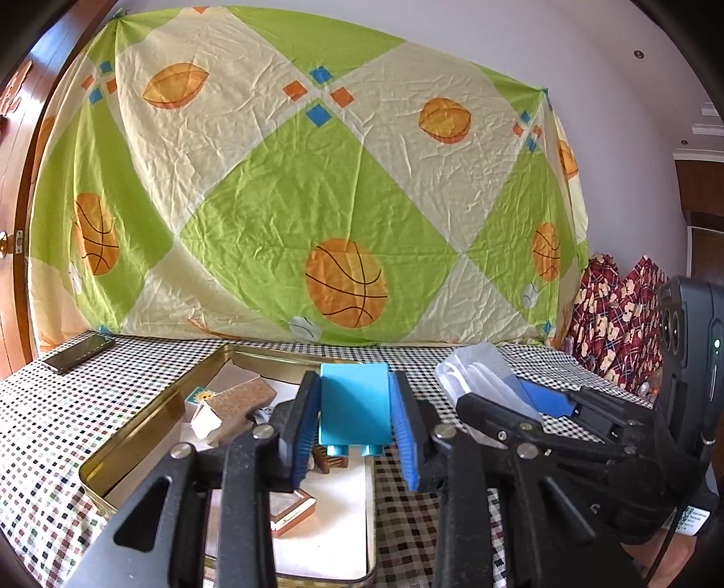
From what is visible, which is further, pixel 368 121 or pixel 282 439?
pixel 368 121

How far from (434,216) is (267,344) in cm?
40.4

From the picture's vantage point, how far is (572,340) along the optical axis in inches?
26.82

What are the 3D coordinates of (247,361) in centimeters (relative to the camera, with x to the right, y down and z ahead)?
(-14.5, 7.2, 35.4)

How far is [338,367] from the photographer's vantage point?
12.0 centimetres

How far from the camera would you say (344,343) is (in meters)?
0.53

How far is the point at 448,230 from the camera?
1.688 feet

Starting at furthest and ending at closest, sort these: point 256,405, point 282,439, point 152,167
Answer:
point 152,167
point 256,405
point 282,439

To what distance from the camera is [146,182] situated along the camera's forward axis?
35.4 centimetres

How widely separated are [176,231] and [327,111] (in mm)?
342

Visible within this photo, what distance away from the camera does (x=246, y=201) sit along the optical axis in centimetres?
41.1

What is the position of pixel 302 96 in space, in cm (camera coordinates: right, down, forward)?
(-9.3, -38.5, 38.5)

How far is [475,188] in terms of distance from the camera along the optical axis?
512mm

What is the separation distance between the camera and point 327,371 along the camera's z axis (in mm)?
119

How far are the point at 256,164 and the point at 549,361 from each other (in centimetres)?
73.0

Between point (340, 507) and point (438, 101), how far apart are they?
2.249ft

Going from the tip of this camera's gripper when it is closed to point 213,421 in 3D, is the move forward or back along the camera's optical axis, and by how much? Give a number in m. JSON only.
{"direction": "forward", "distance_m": 0.046}

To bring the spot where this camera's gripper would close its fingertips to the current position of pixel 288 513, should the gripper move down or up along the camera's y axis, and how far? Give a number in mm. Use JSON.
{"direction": "down", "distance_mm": 101}

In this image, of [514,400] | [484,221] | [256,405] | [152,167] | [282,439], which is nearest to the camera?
[282,439]

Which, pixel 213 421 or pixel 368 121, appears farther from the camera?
pixel 368 121

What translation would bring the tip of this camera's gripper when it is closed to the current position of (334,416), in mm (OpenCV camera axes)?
(-8, 11, -19)

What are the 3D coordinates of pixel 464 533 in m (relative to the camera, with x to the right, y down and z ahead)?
(0.023, 0.046, 0.040)

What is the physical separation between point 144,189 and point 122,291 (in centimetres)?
19.1

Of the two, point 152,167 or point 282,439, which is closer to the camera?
point 282,439

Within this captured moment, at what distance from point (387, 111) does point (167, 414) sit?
585 mm

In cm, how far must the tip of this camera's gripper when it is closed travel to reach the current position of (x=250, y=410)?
12.4

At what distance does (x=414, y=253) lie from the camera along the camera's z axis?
505 millimetres
